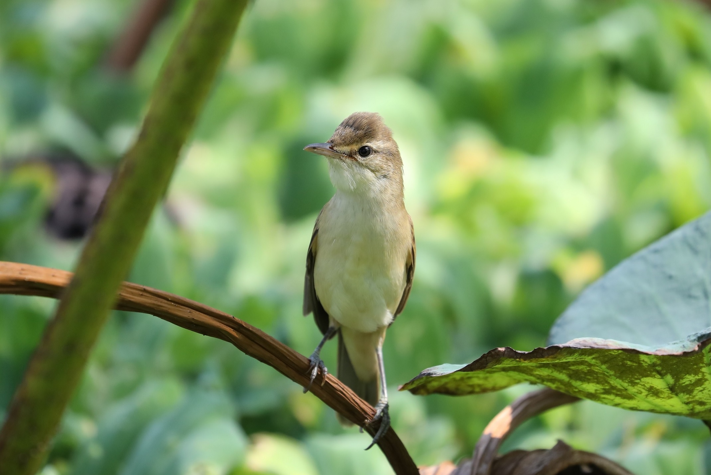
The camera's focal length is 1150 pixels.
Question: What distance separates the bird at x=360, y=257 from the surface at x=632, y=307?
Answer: 12.8 cm

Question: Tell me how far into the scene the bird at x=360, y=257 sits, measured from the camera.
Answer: 54.5 cm

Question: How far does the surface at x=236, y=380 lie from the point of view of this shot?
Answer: 71.9 cm

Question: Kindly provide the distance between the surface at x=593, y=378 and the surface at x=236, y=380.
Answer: 33.0 cm

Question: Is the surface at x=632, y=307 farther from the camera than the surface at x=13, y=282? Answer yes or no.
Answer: yes

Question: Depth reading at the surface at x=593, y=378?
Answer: 43.5 cm

